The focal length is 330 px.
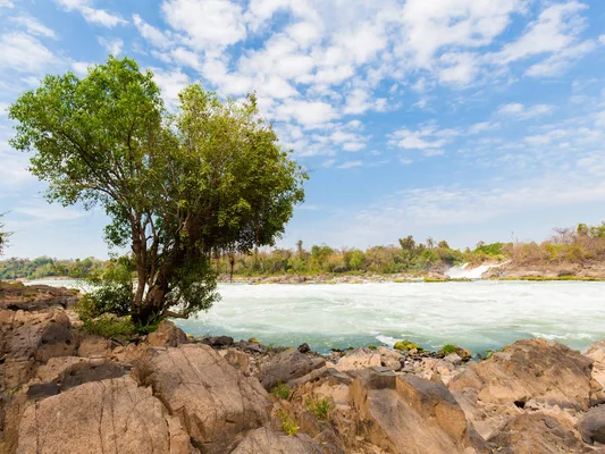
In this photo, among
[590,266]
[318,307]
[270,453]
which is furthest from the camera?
[590,266]

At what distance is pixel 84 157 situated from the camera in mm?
13154

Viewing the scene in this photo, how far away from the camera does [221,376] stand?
5.60 m

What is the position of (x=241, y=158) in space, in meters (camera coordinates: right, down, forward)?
(-2.53, -2.81, 13.53)

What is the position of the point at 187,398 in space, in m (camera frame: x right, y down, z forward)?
(-1.67, 2.49, 4.76)

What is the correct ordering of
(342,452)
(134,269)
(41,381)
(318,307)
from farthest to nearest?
(318,307) > (134,269) > (41,381) > (342,452)

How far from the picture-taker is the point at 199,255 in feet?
49.7

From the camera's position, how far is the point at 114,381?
490 cm

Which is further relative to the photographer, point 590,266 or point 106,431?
point 590,266

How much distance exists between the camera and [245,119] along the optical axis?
14.3 metres

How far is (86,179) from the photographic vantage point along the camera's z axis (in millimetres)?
13663

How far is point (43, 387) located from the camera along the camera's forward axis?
5.91m

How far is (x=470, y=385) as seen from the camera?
35.5 ft

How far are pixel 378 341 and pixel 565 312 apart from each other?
21.7 meters

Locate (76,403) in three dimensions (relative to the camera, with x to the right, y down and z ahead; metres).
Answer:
(-2.96, 2.31, 4.26)

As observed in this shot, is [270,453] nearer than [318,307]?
Yes

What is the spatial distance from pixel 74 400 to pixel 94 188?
11.7 meters

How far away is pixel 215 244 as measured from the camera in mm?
15509

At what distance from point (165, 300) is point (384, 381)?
1117 cm

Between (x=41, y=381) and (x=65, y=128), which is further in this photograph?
(x=65, y=128)

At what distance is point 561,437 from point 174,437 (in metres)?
7.56

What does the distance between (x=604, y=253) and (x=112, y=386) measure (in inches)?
4164

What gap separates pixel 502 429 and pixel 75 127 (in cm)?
1626
